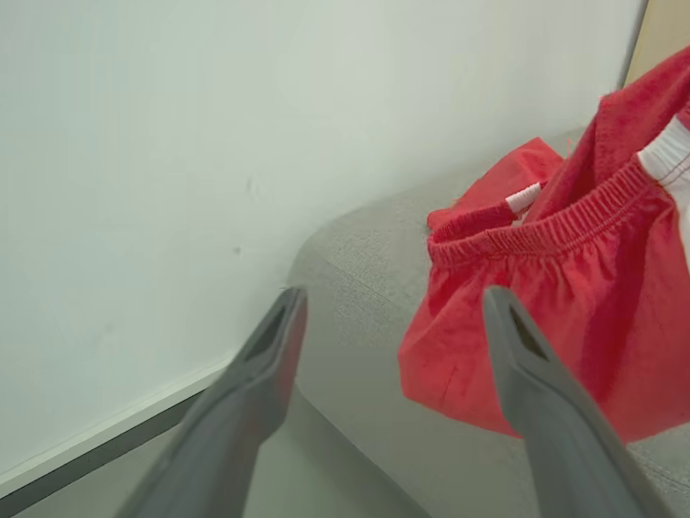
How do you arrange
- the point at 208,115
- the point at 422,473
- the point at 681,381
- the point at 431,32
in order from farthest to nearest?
the point at 431,32, the point at 208,115, the point at 422,473, the point at 681,381

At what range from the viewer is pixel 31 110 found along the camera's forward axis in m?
0.452

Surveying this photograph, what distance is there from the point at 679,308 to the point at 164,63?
0.534 m

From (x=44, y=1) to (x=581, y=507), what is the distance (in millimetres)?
548

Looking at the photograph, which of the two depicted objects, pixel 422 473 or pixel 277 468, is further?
pixel 277 468

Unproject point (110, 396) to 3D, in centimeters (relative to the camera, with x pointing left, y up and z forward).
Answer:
(31.6, -18.7, 62.0)

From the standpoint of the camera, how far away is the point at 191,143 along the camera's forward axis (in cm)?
56.7

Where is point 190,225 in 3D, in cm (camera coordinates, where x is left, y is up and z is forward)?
(19.9, 4.3, 60.7)

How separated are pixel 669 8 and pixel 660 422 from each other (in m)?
1.442

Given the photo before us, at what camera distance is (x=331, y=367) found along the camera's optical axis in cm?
51.9

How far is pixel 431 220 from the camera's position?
0.521 metres

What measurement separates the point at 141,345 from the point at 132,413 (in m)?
0.107

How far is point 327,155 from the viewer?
71.1 cm

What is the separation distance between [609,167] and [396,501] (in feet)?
1.770

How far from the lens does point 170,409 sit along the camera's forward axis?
68.3cm

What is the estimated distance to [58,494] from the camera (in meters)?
0.596

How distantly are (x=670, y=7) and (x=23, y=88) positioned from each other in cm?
148.9

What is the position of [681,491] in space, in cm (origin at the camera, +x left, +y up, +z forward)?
(-24.9, -17.2, 28.5)

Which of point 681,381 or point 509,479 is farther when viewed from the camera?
point 509,479

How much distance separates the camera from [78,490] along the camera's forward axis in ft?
1.976

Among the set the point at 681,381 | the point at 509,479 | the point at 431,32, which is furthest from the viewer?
the point at 431,32

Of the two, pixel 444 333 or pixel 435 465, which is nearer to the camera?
pixel 444 333

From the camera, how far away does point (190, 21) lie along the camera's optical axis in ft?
1.679
